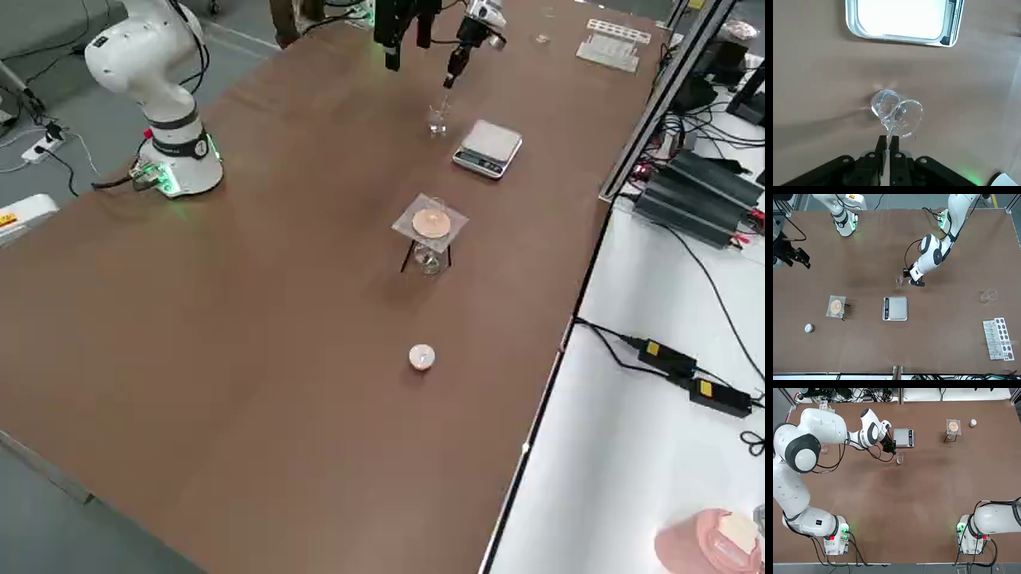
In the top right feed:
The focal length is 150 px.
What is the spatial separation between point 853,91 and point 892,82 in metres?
0.068

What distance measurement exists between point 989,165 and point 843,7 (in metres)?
0.679

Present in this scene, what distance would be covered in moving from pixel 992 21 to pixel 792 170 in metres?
0.488

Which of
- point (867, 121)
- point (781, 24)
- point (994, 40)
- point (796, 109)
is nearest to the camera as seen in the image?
point (781, 24)

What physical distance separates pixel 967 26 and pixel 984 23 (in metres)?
0.056

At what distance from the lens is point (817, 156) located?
0.768ft

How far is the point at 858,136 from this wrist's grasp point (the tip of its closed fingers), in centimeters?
12.2

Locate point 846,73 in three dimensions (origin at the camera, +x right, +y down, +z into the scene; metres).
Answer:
(-0.076, -0.032, 0.220)

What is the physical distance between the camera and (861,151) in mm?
271

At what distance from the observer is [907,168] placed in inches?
3.52

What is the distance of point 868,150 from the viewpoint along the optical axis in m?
0.278

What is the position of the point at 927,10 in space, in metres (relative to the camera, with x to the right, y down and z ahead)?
(0.044, -0.124, 0.218)

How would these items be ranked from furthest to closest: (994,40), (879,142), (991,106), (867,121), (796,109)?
(991,106)
(994,40)
(867,121)
(796,109)
(879,142)

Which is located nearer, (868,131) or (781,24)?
(781,24)

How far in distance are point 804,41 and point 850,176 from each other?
178mm

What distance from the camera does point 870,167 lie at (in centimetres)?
9.4

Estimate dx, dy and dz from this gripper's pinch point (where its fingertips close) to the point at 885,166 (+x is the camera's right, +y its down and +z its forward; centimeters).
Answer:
(-1.6, 9.8, 15.4)

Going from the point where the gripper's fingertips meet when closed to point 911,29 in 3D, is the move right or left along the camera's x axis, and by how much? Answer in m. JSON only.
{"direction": "right", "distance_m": 0.029}

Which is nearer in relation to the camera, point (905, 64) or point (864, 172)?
point (864, 172)

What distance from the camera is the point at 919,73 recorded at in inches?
11.21

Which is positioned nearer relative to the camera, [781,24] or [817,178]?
[817,178]

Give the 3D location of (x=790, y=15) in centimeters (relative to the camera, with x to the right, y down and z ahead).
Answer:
(-12.4, -9.2, 17.3)

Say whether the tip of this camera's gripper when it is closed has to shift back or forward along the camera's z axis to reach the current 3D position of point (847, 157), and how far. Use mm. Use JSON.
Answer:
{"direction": "back", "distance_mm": 49}

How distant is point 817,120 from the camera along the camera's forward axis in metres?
0.219

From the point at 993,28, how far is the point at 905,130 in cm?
32.2

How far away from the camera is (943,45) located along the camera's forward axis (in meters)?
0.273

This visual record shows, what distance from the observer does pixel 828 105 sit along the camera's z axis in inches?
8.70
